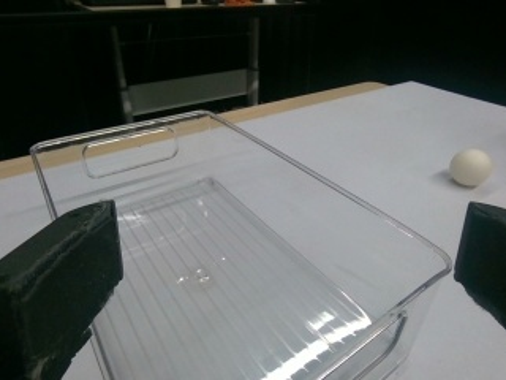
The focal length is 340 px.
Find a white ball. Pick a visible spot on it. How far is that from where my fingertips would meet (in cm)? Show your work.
Where the fingertips would meet: pixel (287, 213), depth: about 11.4 cm
White ball: pixel (470, 167), depth: about 36.1 cm
Ahead = object depth - fingertip depth = 36.1 - 11.4 = 24.7 cm
Right of the fingertips: about 21.6 cm
Down from the fingertips: about -3.2 cm
Distance = sqrt(ahead^2 + right^2 + down^2) = sqrt(24.7^2 + 21.6^2 + (-3.2)^2) = 33.0 cm
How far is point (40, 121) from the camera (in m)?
1.309
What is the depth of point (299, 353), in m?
0.212
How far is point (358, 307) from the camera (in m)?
0.244
